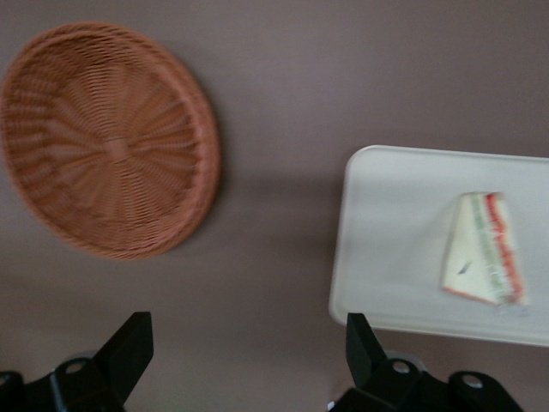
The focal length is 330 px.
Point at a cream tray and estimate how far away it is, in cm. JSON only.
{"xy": [386, 240], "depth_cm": 46.5}
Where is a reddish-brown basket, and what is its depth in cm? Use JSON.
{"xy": [107, 142], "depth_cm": 45.4}
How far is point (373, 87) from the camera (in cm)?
41.8
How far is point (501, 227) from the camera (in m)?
0.42
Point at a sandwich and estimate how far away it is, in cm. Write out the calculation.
Location: (482, 249)
Endpoints: (483, 193), (483, 301)
Size in the image = 301 − 193 = 108 px
Actual size ≈ 14.0 cm
Depth = focal length × actual size ÷ size in the image = 330 × 14.0 ÷ 108 = 42.8 cm
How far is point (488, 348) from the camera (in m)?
0.50
